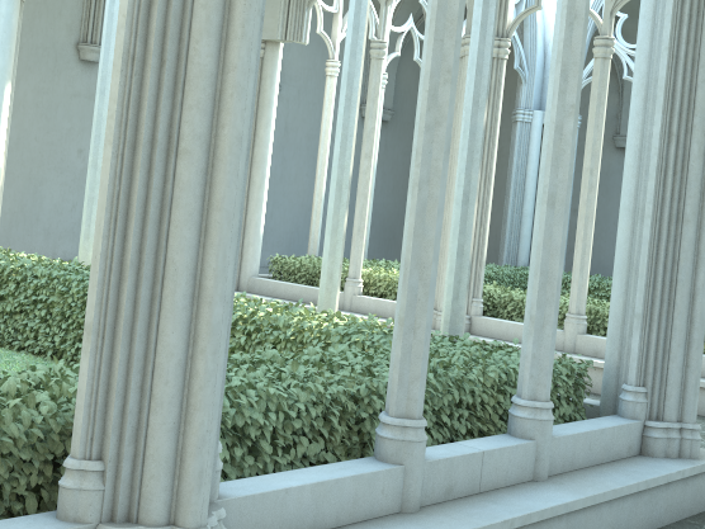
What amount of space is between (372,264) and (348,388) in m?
11.8

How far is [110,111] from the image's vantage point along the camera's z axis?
3.98 m

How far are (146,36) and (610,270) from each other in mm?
23771

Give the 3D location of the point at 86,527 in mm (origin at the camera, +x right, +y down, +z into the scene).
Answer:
(-938, 923, 4008)

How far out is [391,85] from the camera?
2560 centimetres

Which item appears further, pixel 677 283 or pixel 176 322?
pixel 677 283

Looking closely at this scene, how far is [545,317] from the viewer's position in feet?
21.4

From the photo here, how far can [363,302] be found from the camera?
15210 mm

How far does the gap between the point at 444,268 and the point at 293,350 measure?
5.92 metres

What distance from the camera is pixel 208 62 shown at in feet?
13.2

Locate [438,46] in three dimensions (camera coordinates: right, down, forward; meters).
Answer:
(0.42, -1.06, 5.45)

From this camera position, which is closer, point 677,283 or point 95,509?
point 95,509

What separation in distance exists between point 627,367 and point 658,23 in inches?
92.3

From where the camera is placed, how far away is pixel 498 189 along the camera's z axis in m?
28.6

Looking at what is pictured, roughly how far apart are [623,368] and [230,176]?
4.49m

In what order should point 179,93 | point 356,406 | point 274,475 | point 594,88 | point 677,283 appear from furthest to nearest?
point 594,88
point 677,283
point 356,406
point 274,475
point 179,93

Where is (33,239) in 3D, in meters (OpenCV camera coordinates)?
(-5.37, -0.42, 18.76)

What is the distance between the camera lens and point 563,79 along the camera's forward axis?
645 cm

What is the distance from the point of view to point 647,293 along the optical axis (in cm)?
763

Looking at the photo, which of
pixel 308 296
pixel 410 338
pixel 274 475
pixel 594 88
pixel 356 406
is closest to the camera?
pixel 274 475

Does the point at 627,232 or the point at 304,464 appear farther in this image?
the point at 627,232

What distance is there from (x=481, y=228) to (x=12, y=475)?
1041 centimetres

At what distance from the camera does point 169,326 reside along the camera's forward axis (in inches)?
159
